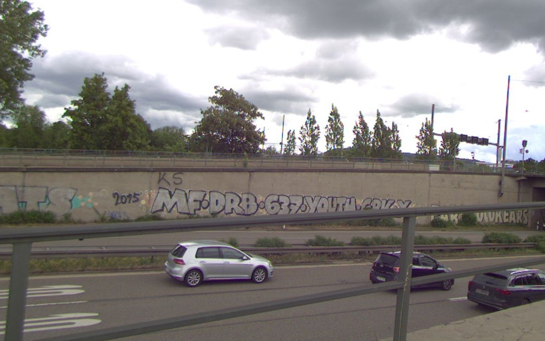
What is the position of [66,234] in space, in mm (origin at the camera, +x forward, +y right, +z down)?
(25198, -11372, 3414)

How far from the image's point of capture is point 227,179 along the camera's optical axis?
119 feet

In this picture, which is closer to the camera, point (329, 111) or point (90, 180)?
point (90, 180)

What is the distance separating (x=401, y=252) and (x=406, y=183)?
73.9 ft

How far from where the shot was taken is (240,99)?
47484 mm

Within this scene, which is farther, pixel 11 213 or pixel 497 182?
pixel 497 182

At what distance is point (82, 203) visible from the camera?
31213mm

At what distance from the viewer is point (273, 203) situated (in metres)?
38.5

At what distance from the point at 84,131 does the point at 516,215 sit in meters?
52.2

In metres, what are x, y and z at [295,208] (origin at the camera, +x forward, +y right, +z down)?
(39.48, 2.06, 3.23)

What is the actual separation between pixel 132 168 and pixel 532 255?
27.9m

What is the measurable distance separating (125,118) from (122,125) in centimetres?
76

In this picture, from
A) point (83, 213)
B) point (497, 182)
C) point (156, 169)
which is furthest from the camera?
point (497, 182)

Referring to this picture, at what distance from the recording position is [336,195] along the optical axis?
41844 millimetres

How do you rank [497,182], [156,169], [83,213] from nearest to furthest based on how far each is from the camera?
[83,213] → [156,169] → [497,182]

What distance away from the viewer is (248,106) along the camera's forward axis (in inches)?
1827

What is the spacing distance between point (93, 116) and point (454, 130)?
6098 centimetres

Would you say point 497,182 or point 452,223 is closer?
point 452,223

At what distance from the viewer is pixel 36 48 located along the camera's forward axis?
45.5 m

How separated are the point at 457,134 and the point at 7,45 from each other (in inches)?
2648

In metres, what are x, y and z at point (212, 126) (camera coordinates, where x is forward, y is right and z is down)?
(43.85, -5.90, -4.19)

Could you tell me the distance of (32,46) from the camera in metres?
42.7

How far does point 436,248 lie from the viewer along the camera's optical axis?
27.1 metres
